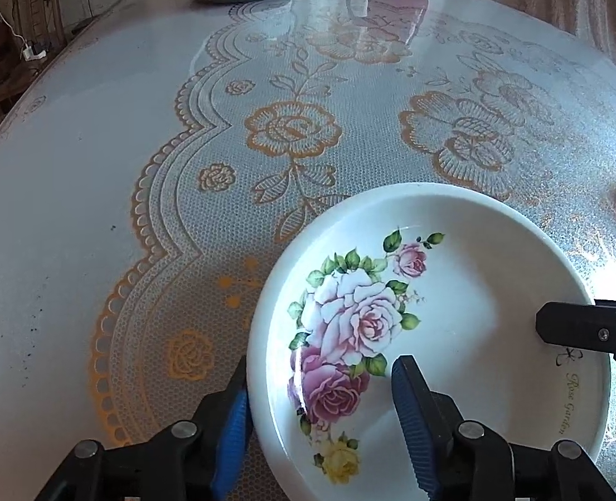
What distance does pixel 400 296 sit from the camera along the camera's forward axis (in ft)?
0.44

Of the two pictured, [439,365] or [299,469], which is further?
[439,365]

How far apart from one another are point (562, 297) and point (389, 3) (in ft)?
1.28

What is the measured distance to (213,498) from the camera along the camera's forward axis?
60 mm

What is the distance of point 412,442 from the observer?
8.6 cm

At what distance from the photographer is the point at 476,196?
13.4cm

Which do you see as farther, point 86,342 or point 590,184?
point 590,184

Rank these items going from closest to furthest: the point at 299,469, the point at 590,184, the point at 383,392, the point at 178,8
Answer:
the point at 299,469, the point at 383,392, the point at 590,184, the point at 178,8

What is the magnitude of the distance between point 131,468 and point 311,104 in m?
0.21

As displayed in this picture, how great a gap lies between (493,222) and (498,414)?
8.3cm

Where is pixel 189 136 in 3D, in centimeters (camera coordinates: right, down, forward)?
(-7.1, -6.8, 18.9)

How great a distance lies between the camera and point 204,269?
146 millimetres

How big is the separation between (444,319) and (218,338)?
3.66 inches

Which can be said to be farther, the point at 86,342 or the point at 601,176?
the point at 601,176

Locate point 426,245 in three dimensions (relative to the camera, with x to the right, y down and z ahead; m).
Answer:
(0.050, -0.003, 0.139)

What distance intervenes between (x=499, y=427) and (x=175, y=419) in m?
0.13

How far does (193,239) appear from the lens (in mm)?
154

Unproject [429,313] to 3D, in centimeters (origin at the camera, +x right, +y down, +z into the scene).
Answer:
(5.0, 2.6, 13.4)

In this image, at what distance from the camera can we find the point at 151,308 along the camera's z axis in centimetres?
13.5

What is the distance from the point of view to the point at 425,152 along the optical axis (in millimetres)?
192

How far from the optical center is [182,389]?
119 mm

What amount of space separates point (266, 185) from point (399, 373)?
111 millimetres

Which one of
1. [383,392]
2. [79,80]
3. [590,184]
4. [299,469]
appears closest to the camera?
[299,469]
